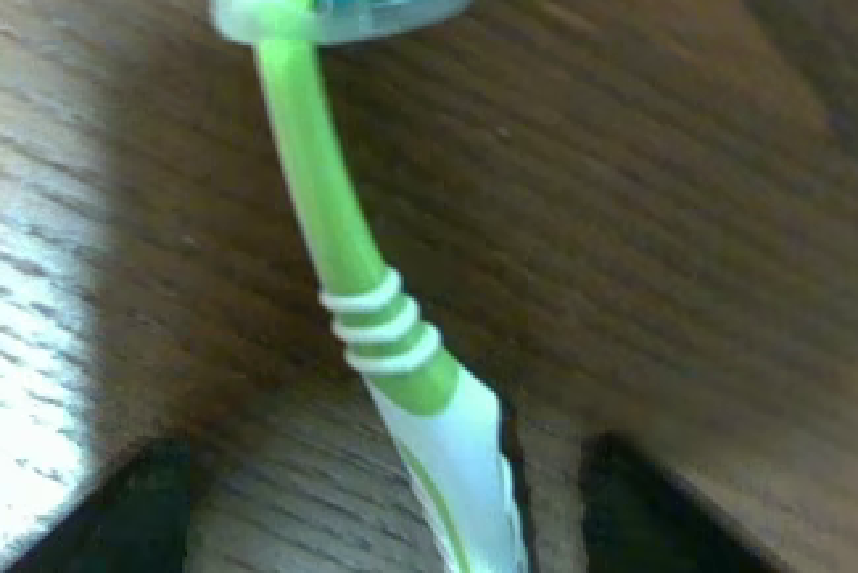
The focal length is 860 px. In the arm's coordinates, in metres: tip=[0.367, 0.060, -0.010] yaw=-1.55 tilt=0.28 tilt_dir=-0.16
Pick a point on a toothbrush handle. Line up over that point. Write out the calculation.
Toothbrush handle: pixel (450, 439)
Spot straight below the gripper: (355, 466)
Error right in the image ≈ 0.009 m
Error up in the image ≈ 0.009 m
Image right, in the arm's axes = (cos(yaw), sin(yaw)) = (cos(-1.55), sin(-1.55)) = (0.021, -1.000)
Image up, in the arm's axes = (-sin(yaw), cos(yaw)) = (1.000, 0.021)
Move = error right × image right + error up × image up = 0.009 × (0.021, -1.000) + 0.009 × (1.000, 0.021) = (0.009, -0.009) m
Target = tip + move = (0.367, 0.060) + (0.009, -0.009) = (0.376, 0.051) m
Distance to move = √(0.009² + (-0.009)²) = 0.013 m
Lined up to begin with (within 0.02 m)? 0.013 < 0.02, so yes
